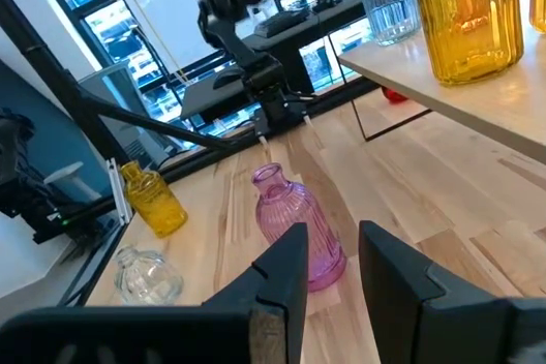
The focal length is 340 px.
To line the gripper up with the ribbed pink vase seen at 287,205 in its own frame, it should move 2.4 cm to the left and 6.9 cm down.
